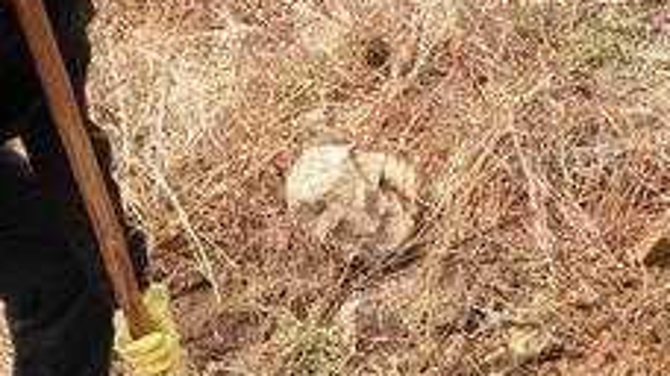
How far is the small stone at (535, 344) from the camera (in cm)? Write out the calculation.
Endpoints: (507, 347), (563, 346)
Physical size ≈ 11.2 cm
Size in the image = √((563 - 507)² + (347 - 346)²) = 56 px
Focal length ≈ 1550 px
Depth = focal length × physical size / size in the image = 1550 × 11.2 / 56 = 310.0 cm
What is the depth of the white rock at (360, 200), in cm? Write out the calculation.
Endpoints: (285, 198), (419, 198)
Physical size ≈ 30.2 cm
Size in the image = 419 - 285 = 134 px
Depth = focal length × physical size / size in the image = 1550 × 30.2 / 134 = 349.3 cm
